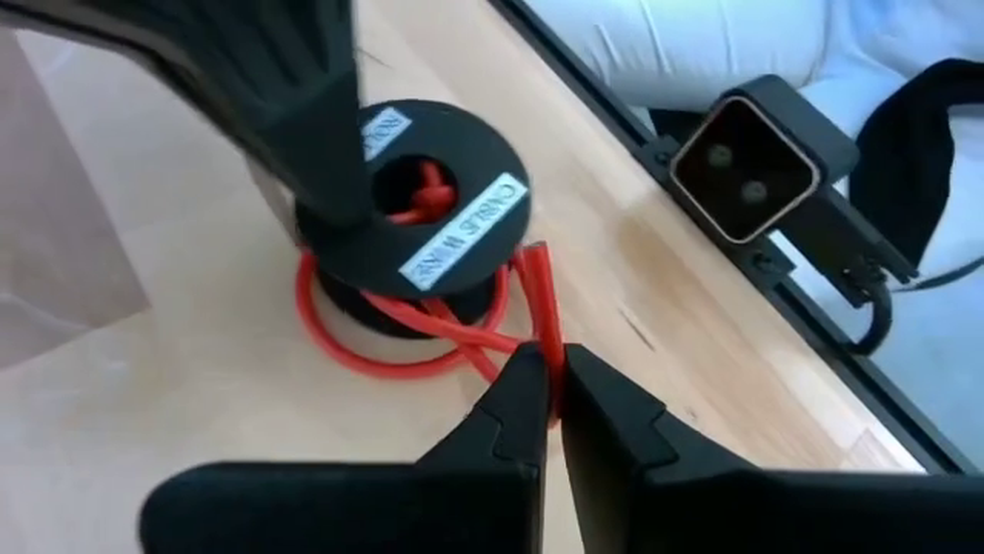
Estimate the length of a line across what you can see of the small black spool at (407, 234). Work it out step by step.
Physical span ≈ 7.1 cm
Edges: (352, 316), (484, 121)
Span in the image = √((484 - 352)² + (316 - 121)²) = 235 px
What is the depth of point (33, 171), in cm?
15.7
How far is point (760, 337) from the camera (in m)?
0.19
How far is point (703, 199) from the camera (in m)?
0.19
